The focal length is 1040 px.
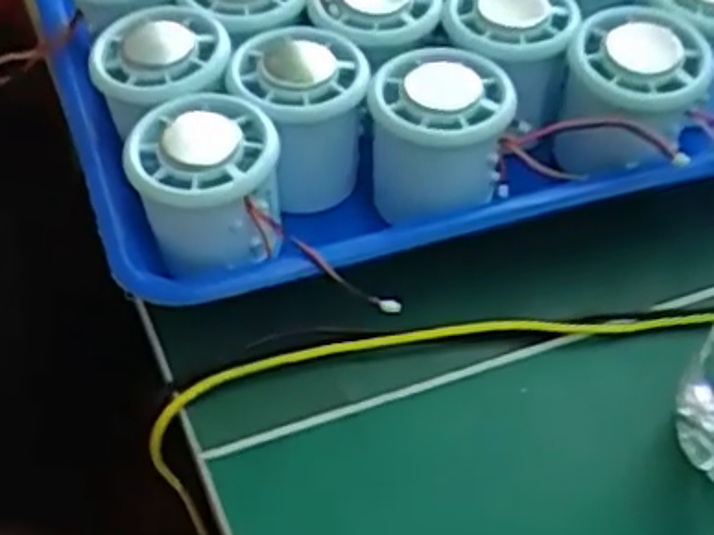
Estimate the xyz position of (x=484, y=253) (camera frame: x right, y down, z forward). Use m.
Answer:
(0.056, -0.006, 0.461)

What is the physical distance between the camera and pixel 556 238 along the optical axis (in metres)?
0.469

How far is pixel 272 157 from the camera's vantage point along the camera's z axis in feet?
1.258

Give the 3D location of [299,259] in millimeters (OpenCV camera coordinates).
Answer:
(-21, -3, 388)

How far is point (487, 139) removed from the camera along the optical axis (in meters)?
0.397

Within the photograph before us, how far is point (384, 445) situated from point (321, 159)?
121 millimetres

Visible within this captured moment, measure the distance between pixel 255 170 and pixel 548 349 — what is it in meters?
0.133

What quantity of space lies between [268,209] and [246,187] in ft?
0.087

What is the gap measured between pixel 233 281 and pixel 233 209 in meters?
0.028

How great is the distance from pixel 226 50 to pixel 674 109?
17.7 centimetres

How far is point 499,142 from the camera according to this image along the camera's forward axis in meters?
0.413

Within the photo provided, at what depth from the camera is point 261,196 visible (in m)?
0.390

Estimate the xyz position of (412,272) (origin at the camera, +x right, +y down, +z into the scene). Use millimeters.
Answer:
(25, 2, 470)

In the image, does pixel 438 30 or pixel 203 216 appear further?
pixel 438 30

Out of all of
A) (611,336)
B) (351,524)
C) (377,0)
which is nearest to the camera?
(351,524)

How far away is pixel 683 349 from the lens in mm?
403

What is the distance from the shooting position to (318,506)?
37.6 cm

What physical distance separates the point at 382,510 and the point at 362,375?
0.054 m

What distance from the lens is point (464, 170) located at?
410 mm

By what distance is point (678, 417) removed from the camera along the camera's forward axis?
0.387 meters

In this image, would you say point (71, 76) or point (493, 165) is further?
point (71, 76)

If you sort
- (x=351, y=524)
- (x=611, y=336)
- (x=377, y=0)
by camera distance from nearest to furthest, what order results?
1. (x=351, y=524)
2. (x=611, y=336)
3. (x=377, y=0)

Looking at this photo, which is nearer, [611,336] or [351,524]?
[351,524]
